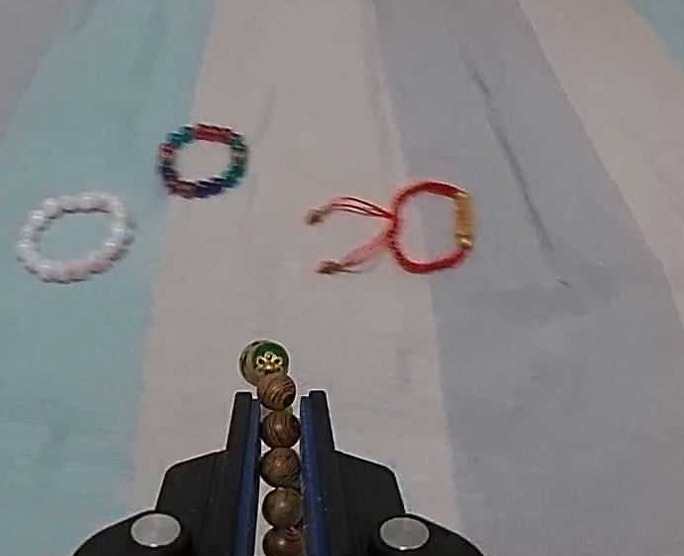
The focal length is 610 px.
| the point at (x=370, y=537) camera depth | 0.07 meters |
| the point at (x=17, y=531) camera depth | 0.24 meters |
| the point at (x=396, y=385) camera depth | 0.29 meters |
